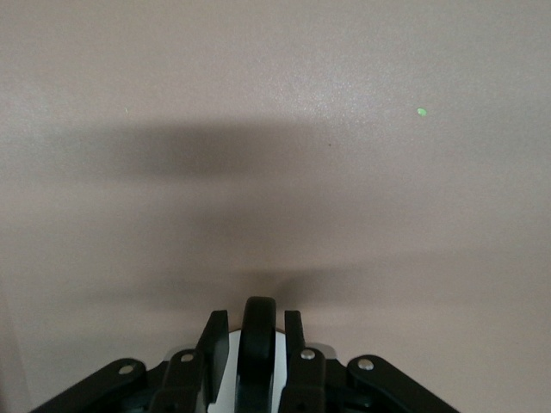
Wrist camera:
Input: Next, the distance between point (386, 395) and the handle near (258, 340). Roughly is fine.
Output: 69 millimetres
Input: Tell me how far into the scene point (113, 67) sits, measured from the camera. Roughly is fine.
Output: 166 millimetres
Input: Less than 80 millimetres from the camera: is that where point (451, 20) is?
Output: no
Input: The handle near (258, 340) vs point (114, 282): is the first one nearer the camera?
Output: yes
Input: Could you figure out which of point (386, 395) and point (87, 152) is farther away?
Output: point (87, 152)
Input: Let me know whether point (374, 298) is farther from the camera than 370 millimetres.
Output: no
